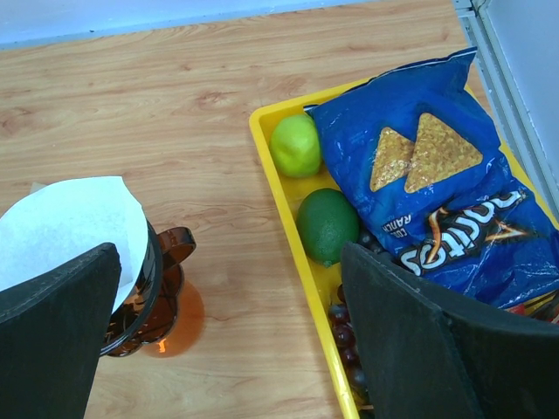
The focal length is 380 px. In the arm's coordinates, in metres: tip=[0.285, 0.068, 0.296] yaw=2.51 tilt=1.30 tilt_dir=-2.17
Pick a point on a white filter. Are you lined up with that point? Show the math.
White filter: pixel (59, 228)
Spot straight below the gripper: (259, 330)
Error right in the image: about -0.102 m
Error up in the image: about 0.034 m
Image right, in the arm's axes = (cos(yaw), sin(yaw)) = (cos(2.51), sin(2.51)) = (-0.807, 0.590)
Image up, in the arm's axes = (-sin(yaw), cos(yaw)) = (-0.590, -0.807)
Move = error right * image right + error up * image up = -0.102 * (-0.807, 0.590) + 0.034 * (-0.590, -0.807) = (0.062, -0.088) m
Goal = tip + move = (0.285, 0.068) + (0.062, -0.088) = (0.347, -0.020) m
Length of the move = sqrt(0.062^2 + (-0.088)^2) = 0.108 m
Lined up (within 0.02 m)? 0.108 >= 0.02, so no
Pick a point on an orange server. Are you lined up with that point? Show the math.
Orange server: pixel (172, 324)
Spot straight below the gripper: (259, 330)
Error right in the image: about -0.059 m
Error up in the image: about -0.009 m
Image right, in the arm's axes = (cos(yaw), sin(yaw)) = (cos(2.51), sin(2.51)) = (-0.807, 0.590)
Image up, in the arm's axes = (-sin(yaw), cos(yaw)) = (-0.590, -0.807)
Move = error right * image right + error up * image up = -0.059 * (-0.807, 0.590) + (-0.009) * (-0.590, -0.807) = (0.053, -0.028) m
Goal = tip + move = (0.285, 0.068) + (0.053, -0.028) = (0.338, 0.040) m
Length of the move = sqrt(0.053^2 + (-0.028)^2) = 0.060 m
Lined up (within 0.02 m)? 0.060 >= 0.02, so no
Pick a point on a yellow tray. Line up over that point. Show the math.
Yellow tray: pixel (264, 122)
Spot straight below the gripper: (259, 330)
Error right in the image: about 0.016 m
Error up in the image: about 0.229 m
Image right, in the arm's axes = (cos(yaw), sin(yaw)) = (cos(2.51), sin(2.51)) = (-0.807, 0.590)
Image up, in the arm's axes = (-sin(yaw), cos(yaw)) = (-0.590, -0.807)
Move = error right * image right + error up * image up = 0.016 * (-0.807, 0.590) + 0.229 * (-0.590, -0.807) = (-0.148, -0.175) m
Goal = tip + move = (0.285, 0.068) + (-0.148, -0.175) = (0.137, -0.107) m
Length of the move = sqrt((-0.148)^2 + (-0.175)^2) = 0.229 m
Already lined up (within 0.02 m)? 0.229 >= 0.02, so no
